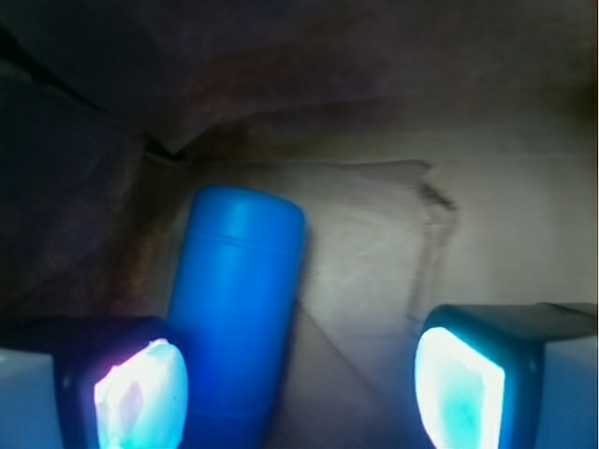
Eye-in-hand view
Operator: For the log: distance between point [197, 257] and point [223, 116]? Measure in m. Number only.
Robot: 0.05
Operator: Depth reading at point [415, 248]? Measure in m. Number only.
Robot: 0.10
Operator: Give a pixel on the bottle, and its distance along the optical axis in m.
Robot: [239, 309], 0.08 m
